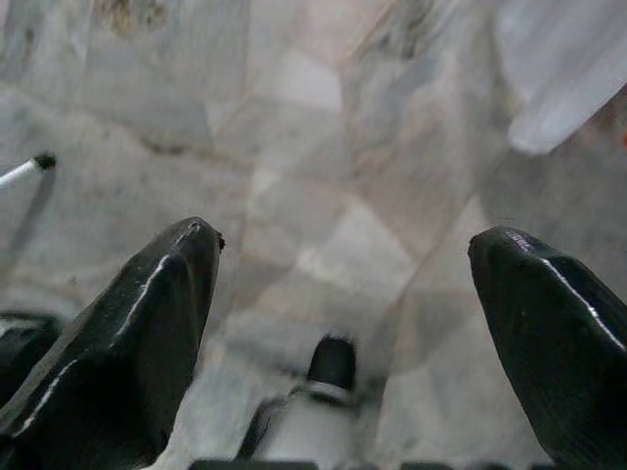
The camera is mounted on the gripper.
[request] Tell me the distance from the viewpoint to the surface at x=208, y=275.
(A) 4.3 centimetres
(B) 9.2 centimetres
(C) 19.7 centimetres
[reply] (B) 9.2 centimetres
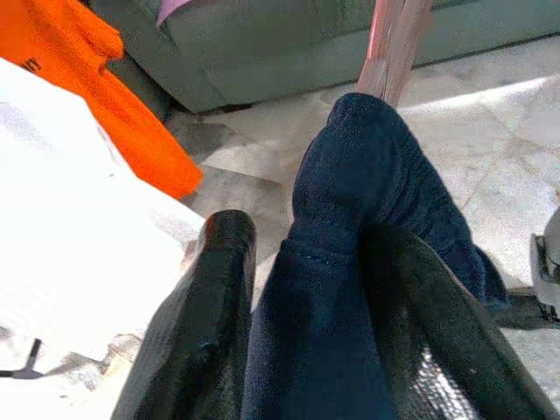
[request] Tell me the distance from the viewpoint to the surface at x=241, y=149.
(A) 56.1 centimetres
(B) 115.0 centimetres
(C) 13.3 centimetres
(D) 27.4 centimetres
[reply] (B) 115.0 centimetres
